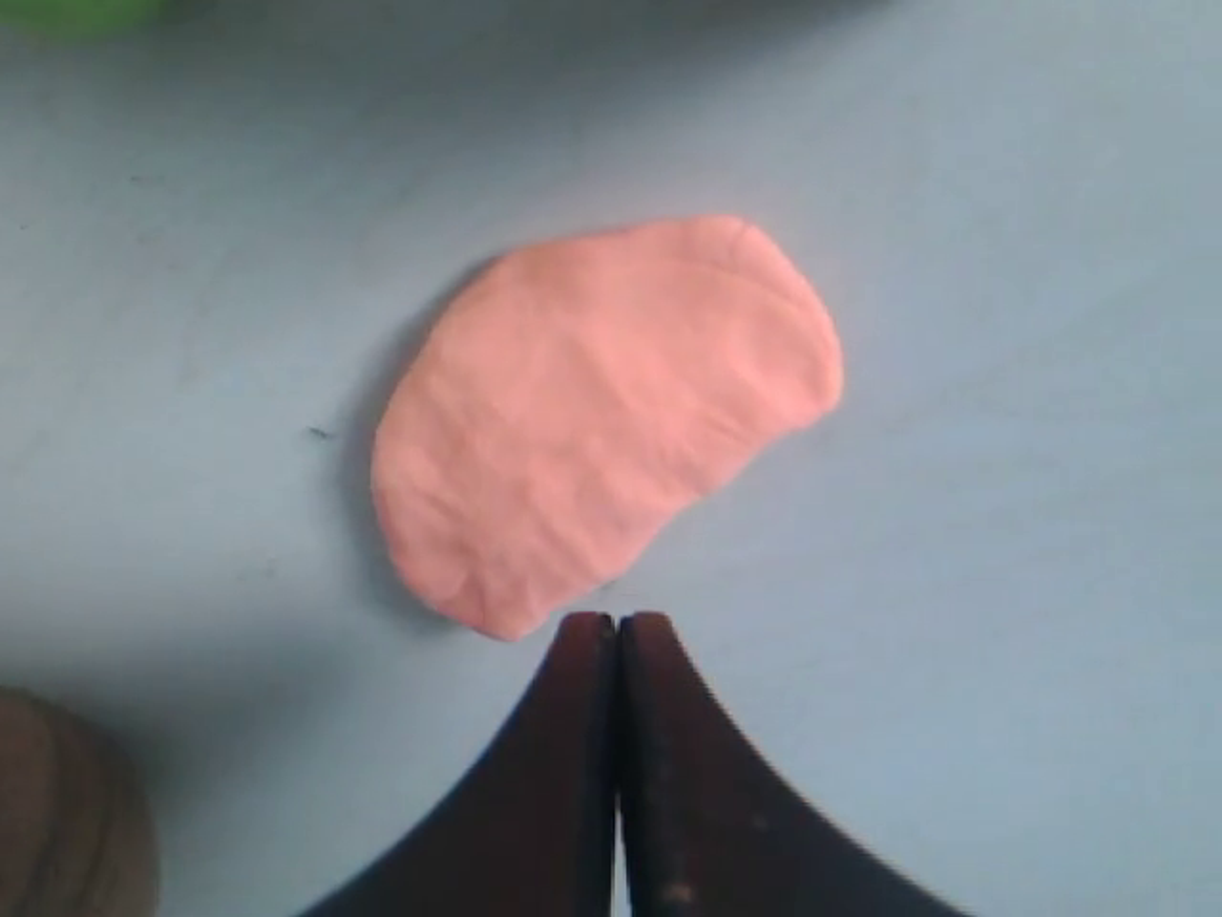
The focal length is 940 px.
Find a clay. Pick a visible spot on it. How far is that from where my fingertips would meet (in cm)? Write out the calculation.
Where the fingertips would meet: at (620, 686), depth: about 12.0 cm
Clay: at (608, 373), depth: about 12.9 cm
Ahead = object depth - fingertip depth = 12.9 - 12.0 = 0.9 cm
Right of the fingertips: about -0.2 cm
Down from the fingertips: about -4.0 cm
Straight-line distance = sqrt(ahead^2 + right^2 + down^2) = sqrt(0.9^2 + (-0.2)^2 + (-4.0)^2) = 4.1 cm
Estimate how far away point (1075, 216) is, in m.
0.130
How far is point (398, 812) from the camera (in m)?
0.185
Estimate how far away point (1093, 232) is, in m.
0.131
